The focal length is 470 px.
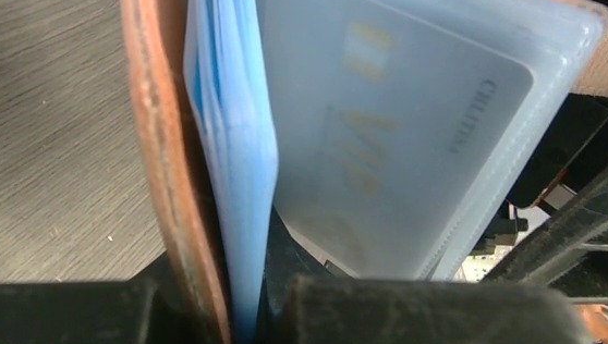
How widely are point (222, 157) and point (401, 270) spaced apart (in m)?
0.06

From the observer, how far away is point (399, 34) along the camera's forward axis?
0.280 ft

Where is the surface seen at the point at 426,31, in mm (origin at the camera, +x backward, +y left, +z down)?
(-83, -21, -25)

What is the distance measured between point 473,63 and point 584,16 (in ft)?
0.06

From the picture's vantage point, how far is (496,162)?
9.3cm

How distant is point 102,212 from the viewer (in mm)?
237

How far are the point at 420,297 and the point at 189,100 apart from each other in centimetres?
4.6

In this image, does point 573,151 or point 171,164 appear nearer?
point 171,164

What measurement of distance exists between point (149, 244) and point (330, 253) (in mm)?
176

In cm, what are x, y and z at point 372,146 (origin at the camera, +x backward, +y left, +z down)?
(-10.1, -1.4, -0.5)

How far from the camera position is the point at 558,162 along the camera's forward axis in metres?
0.18

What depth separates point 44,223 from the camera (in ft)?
0.68

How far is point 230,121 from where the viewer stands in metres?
0.07

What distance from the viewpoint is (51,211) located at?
211mm

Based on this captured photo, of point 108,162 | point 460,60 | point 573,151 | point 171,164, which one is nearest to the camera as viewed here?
point 171,164

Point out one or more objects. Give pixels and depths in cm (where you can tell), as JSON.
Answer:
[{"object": "clear plastic sleeves", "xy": [231, 102]}, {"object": "pale credit card", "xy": [384, 135], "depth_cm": 9.9}]

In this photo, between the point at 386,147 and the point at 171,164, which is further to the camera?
the point at 386,147

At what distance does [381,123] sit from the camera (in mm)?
97
